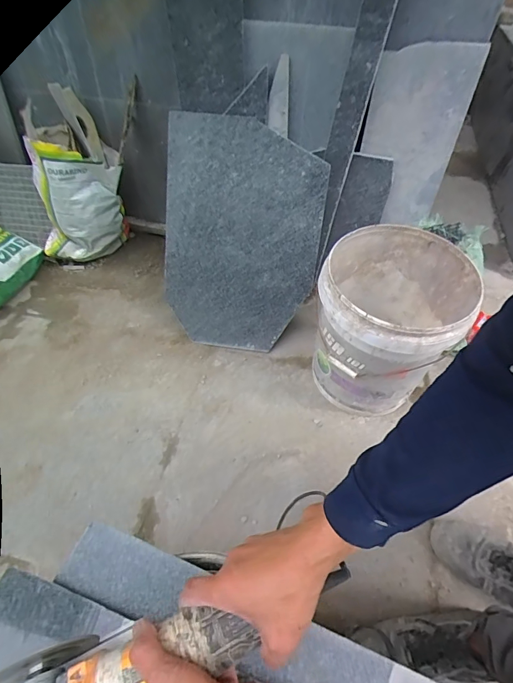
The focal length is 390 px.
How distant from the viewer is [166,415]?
100.3cm

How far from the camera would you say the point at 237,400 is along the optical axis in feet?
3.366

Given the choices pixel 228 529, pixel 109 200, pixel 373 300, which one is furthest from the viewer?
pixel 109 200

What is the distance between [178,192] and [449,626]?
108.0 cm

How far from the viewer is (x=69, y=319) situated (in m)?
1.220

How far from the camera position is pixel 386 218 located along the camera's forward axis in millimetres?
1136

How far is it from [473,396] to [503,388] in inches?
0.78

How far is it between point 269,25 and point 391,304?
2.460 feet

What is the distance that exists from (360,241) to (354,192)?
30.0 cm

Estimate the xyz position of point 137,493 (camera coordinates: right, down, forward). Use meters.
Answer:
(-0.270, 0.347, 0.876)

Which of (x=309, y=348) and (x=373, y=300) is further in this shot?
(x=309, y=348)

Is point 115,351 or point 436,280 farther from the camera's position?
point 115,351

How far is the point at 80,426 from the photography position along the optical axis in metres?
0.977

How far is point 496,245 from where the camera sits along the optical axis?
1494mm

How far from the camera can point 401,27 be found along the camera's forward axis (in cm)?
86.3

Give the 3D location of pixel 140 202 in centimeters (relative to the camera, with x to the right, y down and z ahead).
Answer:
(-42.7, -51.3, 142.6)

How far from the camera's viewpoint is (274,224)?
1.003 meters

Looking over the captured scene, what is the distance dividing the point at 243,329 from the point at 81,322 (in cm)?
51.2

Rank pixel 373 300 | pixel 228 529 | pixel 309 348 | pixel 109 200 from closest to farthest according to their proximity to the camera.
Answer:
pixel 228 529, pixel 373 300, pixel 309 348, pixel 109 200

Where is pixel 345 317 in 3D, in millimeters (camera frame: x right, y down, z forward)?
(170, -45, 736)

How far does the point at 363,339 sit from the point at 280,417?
0.361 m

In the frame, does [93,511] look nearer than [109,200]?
Yes

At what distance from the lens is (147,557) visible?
481 millimetres
